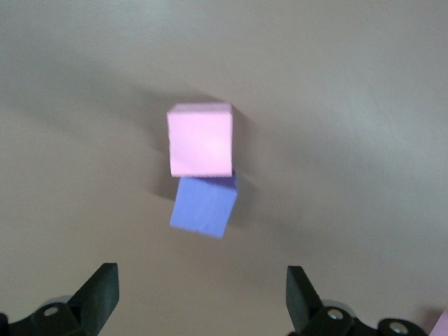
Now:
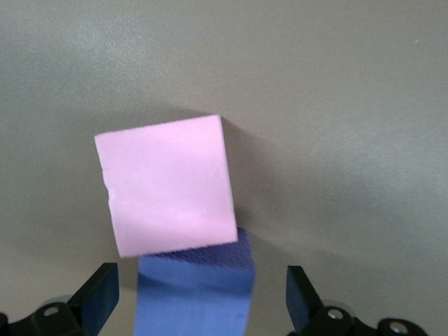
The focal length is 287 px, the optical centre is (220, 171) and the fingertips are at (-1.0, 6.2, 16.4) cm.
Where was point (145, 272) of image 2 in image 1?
[183, 184]
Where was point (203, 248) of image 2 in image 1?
[214, 177]
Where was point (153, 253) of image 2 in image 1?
[189, 176]
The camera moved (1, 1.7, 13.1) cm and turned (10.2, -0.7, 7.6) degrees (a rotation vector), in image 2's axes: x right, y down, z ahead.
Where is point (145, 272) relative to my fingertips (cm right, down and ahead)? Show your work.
Match in image 1: (183, 184)
Lens distortion: small
Corrected for the turn = (183, 184) rotated by (-10.2, 0.7, -7.6) degrees = (191, 241)
Shift in x = 191 - 145 = 46 px
Pixels from centre = 191 - 220 = -29 px
Depth = (focal length * move right - pixels from centre * move ahead) / shift = (287 * 1 - (-29) * 13.1) / 46 = (287 - (-379.9)) / 46 = 666.9 / 46 = 14.5 cm
Right of the camera = (x - centre x) * depth / focal length = (145 - 220) * 14.5 / 287 = -3.8 cm
Down from the camera = (y - centre y) * depth / focal length = (272 - 171) * 14.5 / 287 = 5.1 cm
Offset = (right, down, depth) - fingertips = (-3.8, 5.1, 14.5) - (-1.0, 6.2, 16.4) = (-2.8, -1.1, -1.9) cm
Between the fingers? maybe
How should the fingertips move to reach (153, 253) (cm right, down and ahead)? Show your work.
Match in image 1: (189, 176)
Lens distortion: small
Corrected for the turn = (189, 176) rotated by (-10.2, 0.7, -7.6) degrees = (196, 232)
Shift in x = 196 - 153 = 43 px
Pixels from centre = 196 - 220 = -24 px
Depth = (focal length * move right - pixels from centre * move ahead) / shift = (287 * 1 - (-24) * 13.1) / 43 = (287 - (-314.4)) / 43 = 601.4 / 43 = 14.0 cm
Right of the camera = (x - centre x) * depth / focal length = (153 - 220) * 14.0 / 287 = -3.3 cm
Down from the camera = (y - centre y) * depth / focal length = (253 - 171) * 14.0 / 287 = 4.0 cm
Offset = (right, down, depth) - fingertips = (-3.3, 4.0, 14.0) - (-1.0, 6.2, 16.4) = (-2.3, -2.2, -2.4) cm
Between the fingers? no
